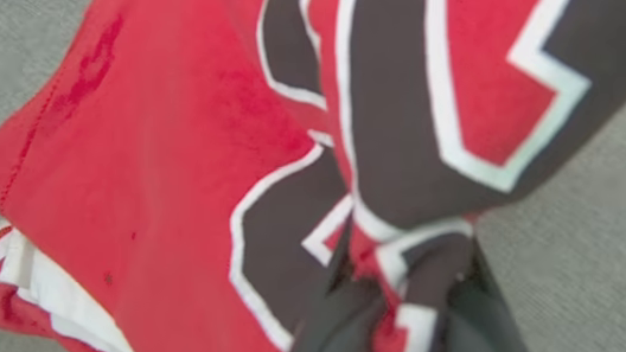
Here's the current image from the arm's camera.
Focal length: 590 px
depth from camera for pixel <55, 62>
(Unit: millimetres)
Approx. 253 mm
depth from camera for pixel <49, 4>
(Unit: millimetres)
Approx. 259 mm
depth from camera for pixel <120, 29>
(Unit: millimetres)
Approx. 212 mm
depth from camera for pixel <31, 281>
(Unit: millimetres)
Approx. 219 mm
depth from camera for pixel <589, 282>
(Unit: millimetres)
Approx. 207 mm
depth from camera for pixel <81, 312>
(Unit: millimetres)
Approx. 208 mm
